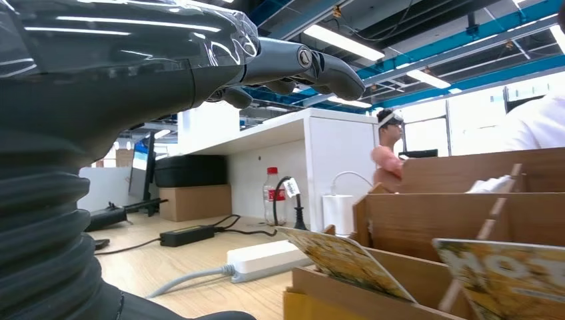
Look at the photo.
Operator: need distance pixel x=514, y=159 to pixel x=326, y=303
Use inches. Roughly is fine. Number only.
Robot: 7
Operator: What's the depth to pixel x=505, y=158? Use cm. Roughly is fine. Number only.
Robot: 21
